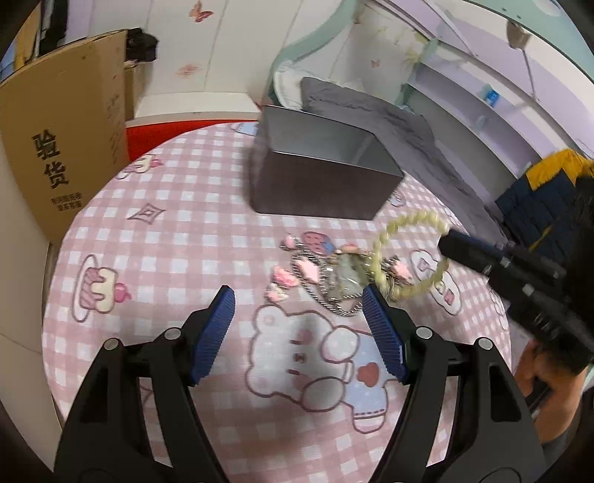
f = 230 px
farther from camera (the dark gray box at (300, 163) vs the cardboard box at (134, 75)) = the cardboard box
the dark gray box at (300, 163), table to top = 6.7 cm
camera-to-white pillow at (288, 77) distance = 110.7 cm
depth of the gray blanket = 118.4 cm
